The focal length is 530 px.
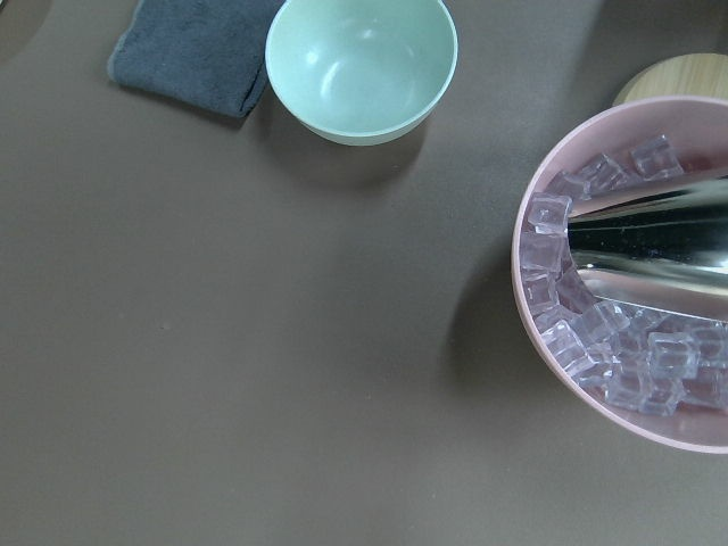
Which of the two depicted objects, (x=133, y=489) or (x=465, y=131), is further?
(x=465, y=131)

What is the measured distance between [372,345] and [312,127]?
0.16 m

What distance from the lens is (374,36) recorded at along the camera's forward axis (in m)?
0.41

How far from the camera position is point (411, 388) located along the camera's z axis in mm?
373

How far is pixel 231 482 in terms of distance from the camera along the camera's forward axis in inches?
14.39

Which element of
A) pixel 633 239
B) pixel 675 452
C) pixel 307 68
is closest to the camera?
pixel 633 239

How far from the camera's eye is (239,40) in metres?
0.43

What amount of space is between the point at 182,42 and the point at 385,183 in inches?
8.09

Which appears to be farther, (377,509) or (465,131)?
(465,131)

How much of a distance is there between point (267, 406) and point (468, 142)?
24.9 cm

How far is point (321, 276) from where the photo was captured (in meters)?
0.39

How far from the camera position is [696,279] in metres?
0.29

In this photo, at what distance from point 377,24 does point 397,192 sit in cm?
13.2

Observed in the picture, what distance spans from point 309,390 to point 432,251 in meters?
0.14

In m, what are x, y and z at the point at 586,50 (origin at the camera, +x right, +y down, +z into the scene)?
(0.177, -0.177, 0.421)

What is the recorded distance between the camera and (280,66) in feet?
1.25

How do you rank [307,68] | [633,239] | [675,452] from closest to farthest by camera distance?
[633,239] < [675,452] < [307,68]

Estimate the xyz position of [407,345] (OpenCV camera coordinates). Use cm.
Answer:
(3.1, 5.3, 37.9)

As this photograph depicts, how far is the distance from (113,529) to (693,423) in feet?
1.25

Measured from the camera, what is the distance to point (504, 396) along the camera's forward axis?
369 mm

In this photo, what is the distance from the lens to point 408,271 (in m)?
0.39

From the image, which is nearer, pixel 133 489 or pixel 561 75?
pixel 133 489

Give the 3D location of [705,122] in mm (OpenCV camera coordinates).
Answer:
(204, -89, 314)
